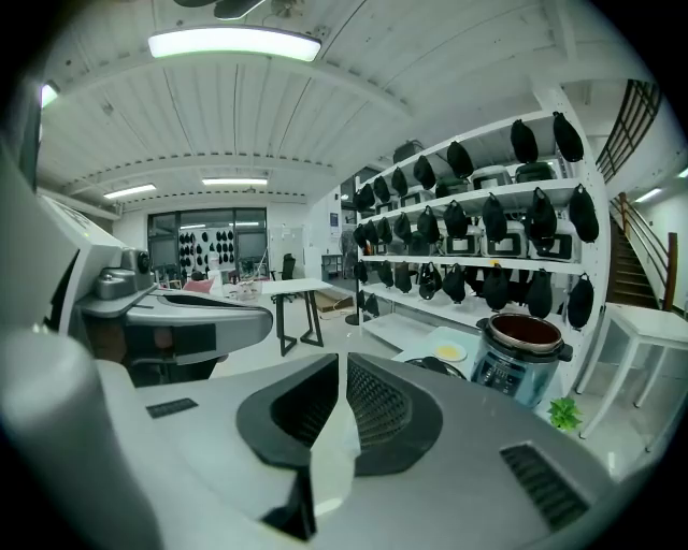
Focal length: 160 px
1. Need the farther of pixel (317,170) and the yellow plate at (452,351) from the camera.
pixel (317,170)
2. Checking: how far is pixel (311,190) from my camera right now, in m? Leave out the unit.
4.22
3. Pixel (339,328) from the yellow plate at (452,351), distance, in m? Leave out the unit.
1.87
4. Pixel (339,328) — depth, in m? Leave out the unit.
2.30
5. How far back from the lens is pixel (427,268), in m? Leave out the unit.
1.16
